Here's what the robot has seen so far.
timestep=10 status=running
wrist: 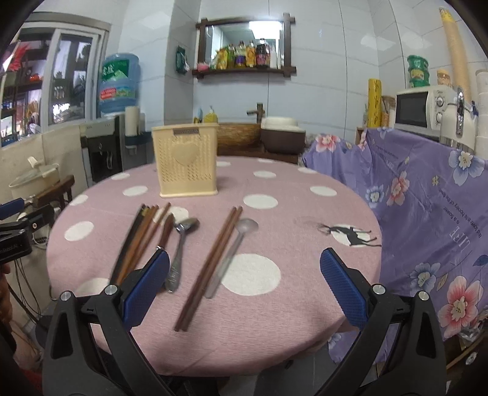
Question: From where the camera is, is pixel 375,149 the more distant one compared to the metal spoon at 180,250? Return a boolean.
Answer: true

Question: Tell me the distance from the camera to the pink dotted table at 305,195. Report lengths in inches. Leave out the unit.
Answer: 16.8

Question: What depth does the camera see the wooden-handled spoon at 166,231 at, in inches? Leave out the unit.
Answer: 10.3

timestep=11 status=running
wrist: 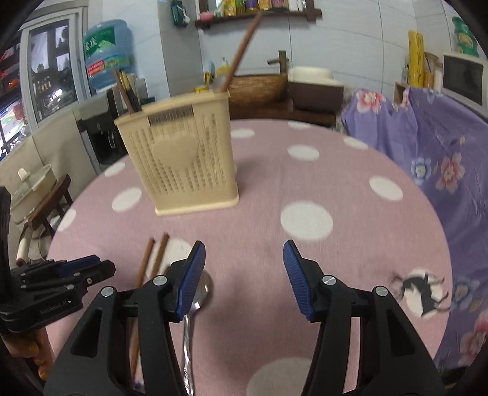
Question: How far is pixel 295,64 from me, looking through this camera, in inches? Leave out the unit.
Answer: 35.2

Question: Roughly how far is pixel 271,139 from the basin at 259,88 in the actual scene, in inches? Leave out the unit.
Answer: 15.6

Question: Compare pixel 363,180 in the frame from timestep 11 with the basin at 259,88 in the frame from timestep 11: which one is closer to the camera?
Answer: pixel 363,180 in the frame from timestep 11

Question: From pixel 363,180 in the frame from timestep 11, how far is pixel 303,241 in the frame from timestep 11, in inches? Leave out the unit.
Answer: 7.4

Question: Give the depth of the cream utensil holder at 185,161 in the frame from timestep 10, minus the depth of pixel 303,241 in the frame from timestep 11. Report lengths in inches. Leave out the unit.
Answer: 6.4

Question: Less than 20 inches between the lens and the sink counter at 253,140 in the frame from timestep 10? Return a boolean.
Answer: false

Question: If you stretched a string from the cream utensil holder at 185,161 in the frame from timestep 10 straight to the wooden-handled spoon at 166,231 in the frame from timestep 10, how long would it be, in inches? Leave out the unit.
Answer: 6.7

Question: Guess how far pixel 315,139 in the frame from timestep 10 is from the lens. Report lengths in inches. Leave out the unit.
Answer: 35.8

